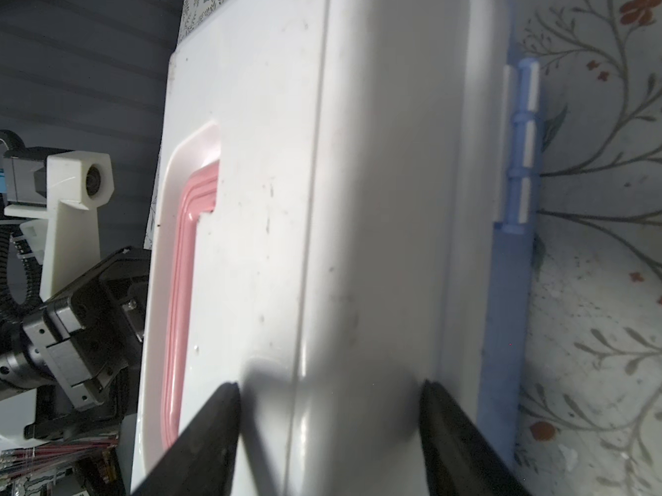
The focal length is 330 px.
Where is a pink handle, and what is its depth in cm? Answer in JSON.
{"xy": [198, 200], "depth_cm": 13.8}
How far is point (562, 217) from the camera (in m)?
0.15
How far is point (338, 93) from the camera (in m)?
0.07
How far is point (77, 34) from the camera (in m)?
0.53
